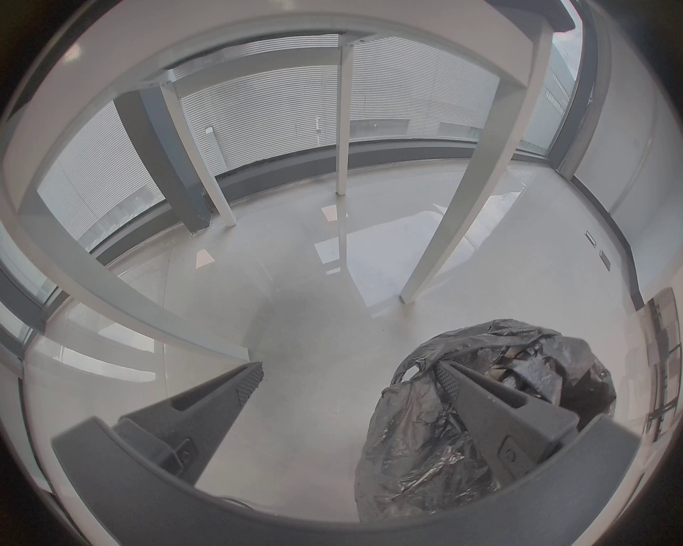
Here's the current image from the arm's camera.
Find the real distance, not the image one, between the surface at column 276, row 155 and the surface at column 320, row 367. In cm, please. Reply in plain English.
Answer: They're about 63.3 cm apart.
Find the real distance, not the image one, between the surface at column 207, row 266 and the surface at column 227, row 384. In cm, please. Reply in plain English.
Answer: They're about 44.1 cm apart.
Find the real distance, not the image one, between the surface at column 461, row 260 and the surface at column 379, row 332. In cm, please. Reply in plain English.
Answer: They're about 28.1 cm apart.
how about the surface at column 293, row 252, is it farther than 60 cm from the camera
Reply YES or NO.
Answer: NO.
Can you tell me which is farther away, the surface at column 227, row 384 or the surface at column 461, row 260? Reply in plain English.
Answer: That's the surface at column 461, row 260.
So how far away from us is the surface at column 379, row 332 in this picture in cm? Reply in plain English.
Answer: Maybe 32.4 cm.
At what distance from the camera does the surface at column 207, row 266 appear in cm? Reply in plain English.
Answer: It's 39.7 cm away.
The surface at column 320, row 367 or the surface at column 276, row 155, farther from camera? Reply in plain English.
Answer: The surface at column 276, row 155, by depth.
